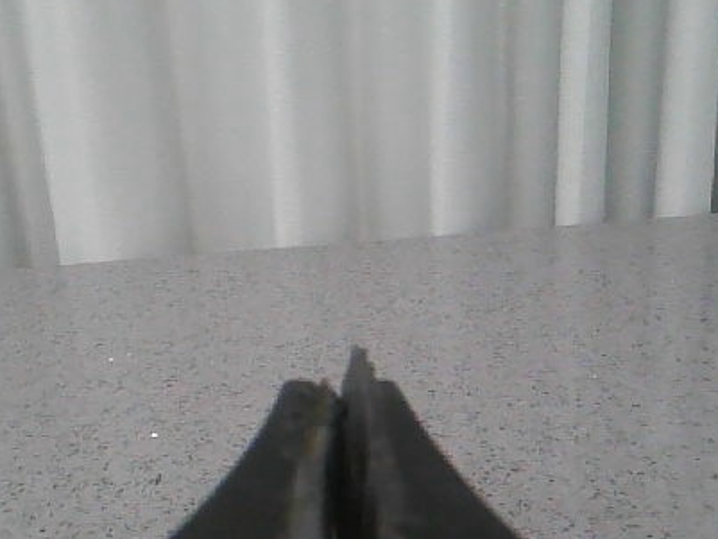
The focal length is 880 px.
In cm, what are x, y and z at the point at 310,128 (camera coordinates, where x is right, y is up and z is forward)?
(-4.0, 11.7, 71.9)

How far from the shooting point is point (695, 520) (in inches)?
15.41

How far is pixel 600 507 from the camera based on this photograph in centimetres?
40.2

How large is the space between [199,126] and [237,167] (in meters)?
0.046

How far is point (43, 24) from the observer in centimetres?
66.6

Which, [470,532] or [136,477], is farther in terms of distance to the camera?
[136,477]

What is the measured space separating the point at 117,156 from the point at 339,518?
643 mm

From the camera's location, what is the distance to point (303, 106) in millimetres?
711

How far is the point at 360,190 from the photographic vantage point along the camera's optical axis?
0.752 m

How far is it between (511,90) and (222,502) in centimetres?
68.7

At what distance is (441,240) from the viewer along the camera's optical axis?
74.6 centimetres

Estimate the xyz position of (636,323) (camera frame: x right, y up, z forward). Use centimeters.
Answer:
(18.0, -3.5, 57.7)

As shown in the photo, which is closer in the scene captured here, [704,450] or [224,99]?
[704,450]

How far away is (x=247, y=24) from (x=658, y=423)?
429 mm

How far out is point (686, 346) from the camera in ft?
1.785

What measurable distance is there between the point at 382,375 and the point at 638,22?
394 mm

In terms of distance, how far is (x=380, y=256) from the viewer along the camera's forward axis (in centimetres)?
71.7

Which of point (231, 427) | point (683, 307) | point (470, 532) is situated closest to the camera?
point (470, 532)

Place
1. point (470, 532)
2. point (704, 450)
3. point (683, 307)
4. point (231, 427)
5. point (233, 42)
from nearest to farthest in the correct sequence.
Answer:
point (470, 532) → point (704, 450) → point (231, 427) → point (683, 307) → point (233, 42)

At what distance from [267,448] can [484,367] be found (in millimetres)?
441

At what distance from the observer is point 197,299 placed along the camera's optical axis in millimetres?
653

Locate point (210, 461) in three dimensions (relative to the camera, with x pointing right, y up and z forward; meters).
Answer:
(-0.076, -0.098, 0.452)

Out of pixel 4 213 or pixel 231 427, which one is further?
pixel 4 213
